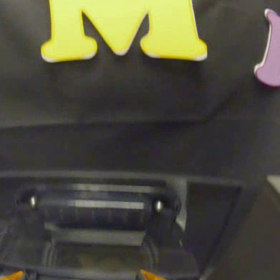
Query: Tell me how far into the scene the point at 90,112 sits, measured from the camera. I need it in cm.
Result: 50.4 centimetres
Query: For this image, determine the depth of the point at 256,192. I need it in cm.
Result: 66.7 centimetres
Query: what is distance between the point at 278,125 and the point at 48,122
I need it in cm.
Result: 63.6 centimetres
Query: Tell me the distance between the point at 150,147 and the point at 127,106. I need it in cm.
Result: 13.0 centimetres
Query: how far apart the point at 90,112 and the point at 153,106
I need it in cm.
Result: 14.2 centimetres
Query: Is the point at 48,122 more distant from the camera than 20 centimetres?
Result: yes
